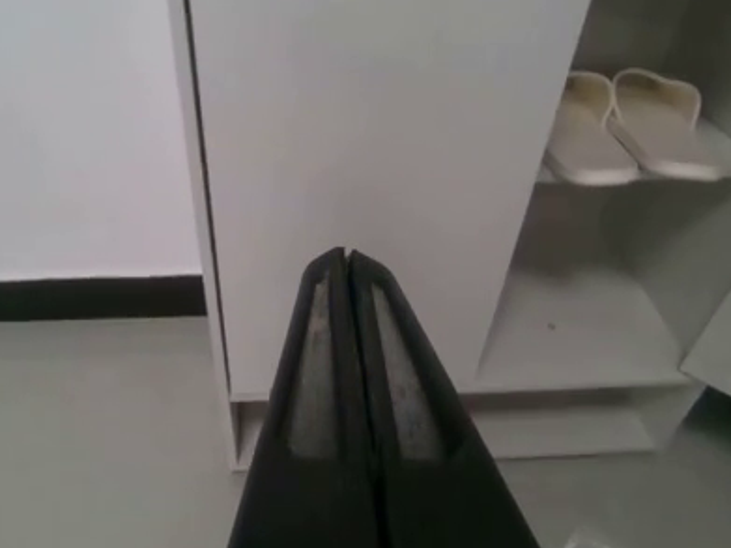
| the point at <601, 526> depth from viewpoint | 77.0 cm. |
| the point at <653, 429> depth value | 83.3 cm. |
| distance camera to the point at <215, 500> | 72.8 cm. |
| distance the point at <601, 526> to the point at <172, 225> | 67.4 cm. |
